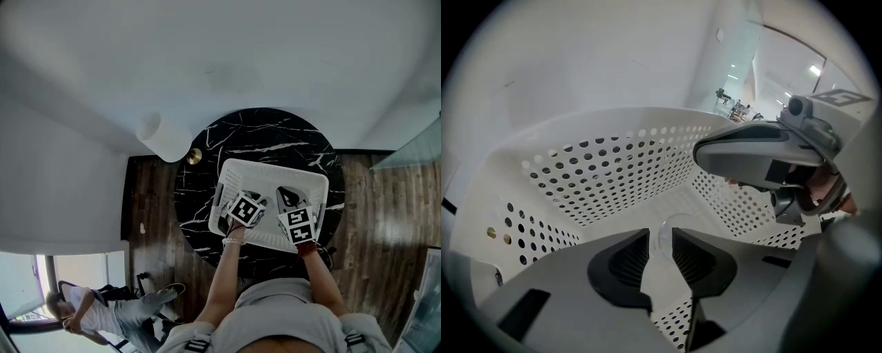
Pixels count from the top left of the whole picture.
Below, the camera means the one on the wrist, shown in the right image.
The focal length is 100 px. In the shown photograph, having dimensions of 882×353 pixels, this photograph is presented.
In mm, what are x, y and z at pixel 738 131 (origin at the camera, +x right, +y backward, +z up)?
(63, -70, 37)

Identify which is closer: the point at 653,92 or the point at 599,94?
the point at 599,94

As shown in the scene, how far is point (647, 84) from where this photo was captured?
383 millimetres

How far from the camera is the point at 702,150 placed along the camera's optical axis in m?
0.076

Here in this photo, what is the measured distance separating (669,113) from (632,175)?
100mm

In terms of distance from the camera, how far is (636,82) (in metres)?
0.345

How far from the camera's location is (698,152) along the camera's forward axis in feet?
0.256

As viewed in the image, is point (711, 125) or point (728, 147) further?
point (711, 125)

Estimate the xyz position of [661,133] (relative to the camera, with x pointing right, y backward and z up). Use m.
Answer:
(0.000, -0.130, 0.057)

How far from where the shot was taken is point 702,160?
7.8 cm

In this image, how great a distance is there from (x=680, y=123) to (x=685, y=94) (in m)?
0.676

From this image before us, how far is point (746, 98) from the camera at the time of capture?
1.967 m

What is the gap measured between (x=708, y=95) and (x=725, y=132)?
3.434 feet

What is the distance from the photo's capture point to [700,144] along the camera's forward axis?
7.9 centimetres

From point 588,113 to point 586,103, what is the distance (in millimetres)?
370

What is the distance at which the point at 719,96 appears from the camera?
0.615 metres

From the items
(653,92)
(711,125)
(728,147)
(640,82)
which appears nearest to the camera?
(728,147)
